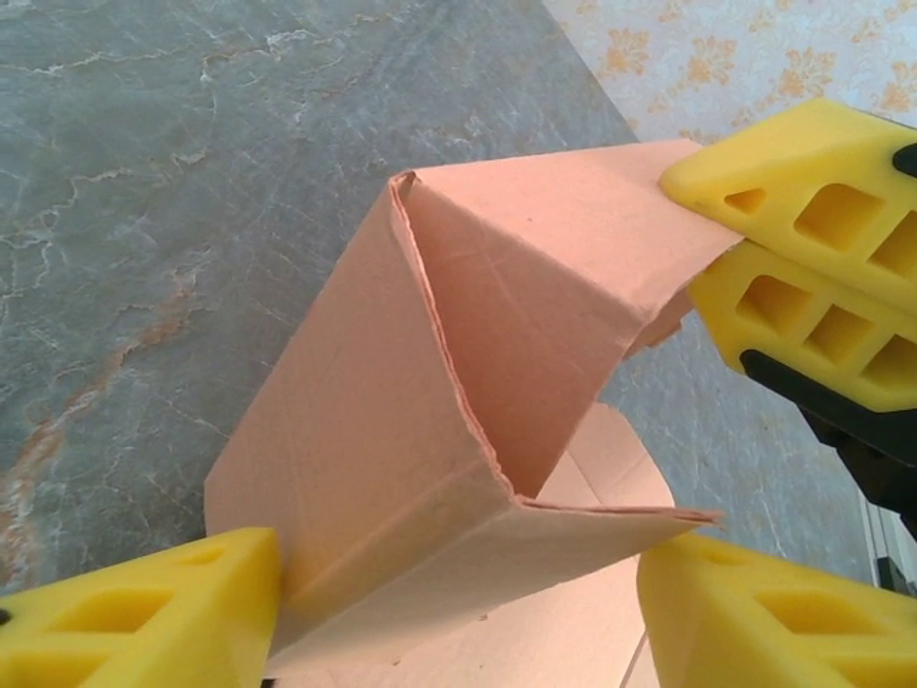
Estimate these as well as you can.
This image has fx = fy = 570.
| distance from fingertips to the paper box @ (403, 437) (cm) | 3 |
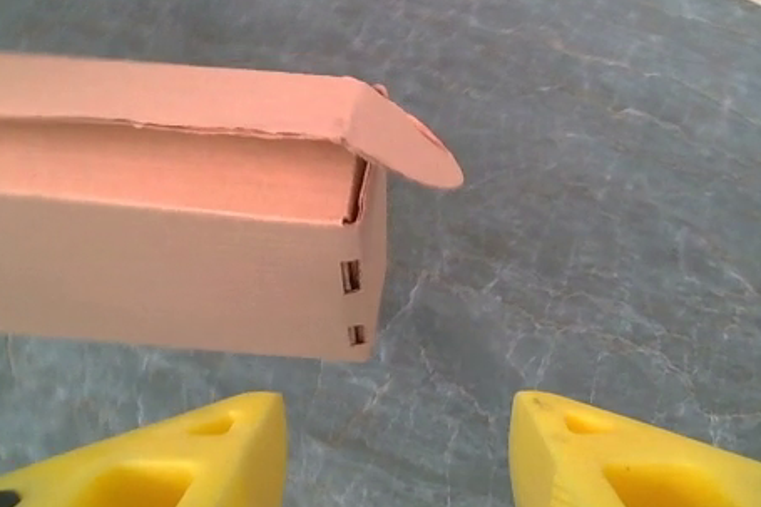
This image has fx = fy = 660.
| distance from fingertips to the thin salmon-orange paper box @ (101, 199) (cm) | 9 |
